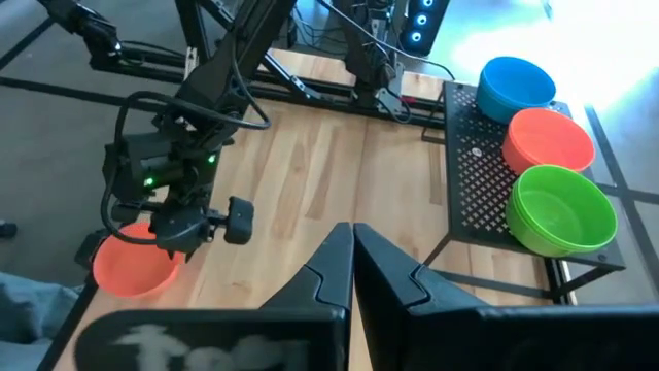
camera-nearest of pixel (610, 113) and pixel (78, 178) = pixel (78, 178)
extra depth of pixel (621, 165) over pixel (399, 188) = 1.26 meters
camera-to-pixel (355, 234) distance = 0.10 meters
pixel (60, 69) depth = 2.00 meters
